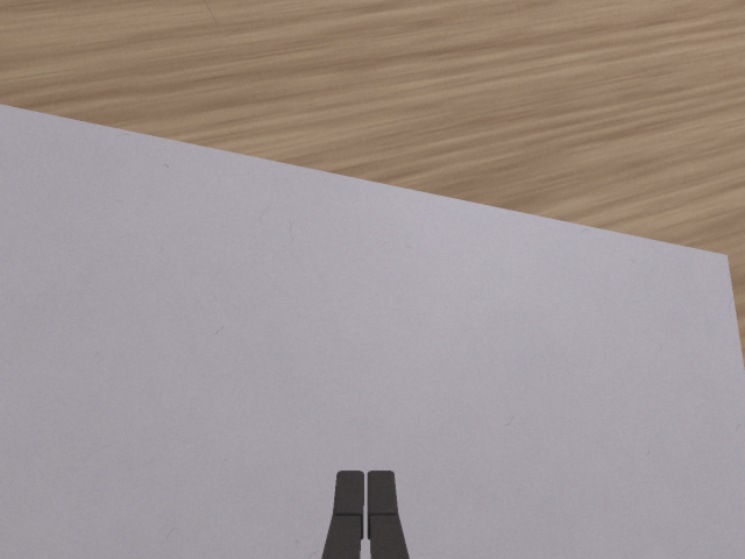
> Sideways and up-down adjustment to point the claw at point (211, 188)?
(A) 7.7cm to the left and 8.0cm up
(B) 7.7cm to the right and 8.0cm up
(C) 7.7cm to the left and 8.0cm down
(D) 7.7cm to the right and 8.0cm down
(A)
> Sideways and up-down adjustment to point the claw at point (602, 190)?
(A) 13.4cm to the right and 7.8cm up
(B) 13.4cm to the left and 7.8cm down
(C) 13.4cm to the left and 7.8cm up
(D) 13.4cm to the right and 7.8cm down
(A)
> How far is point (296, 441) from the end effector fingertips?
(A) 11.9cm
(B) 8.5cm
(B)
> Does the TCP fall short of point (211, 188) after 29cm along its heading?
(A) Yes
(B) No
(B)
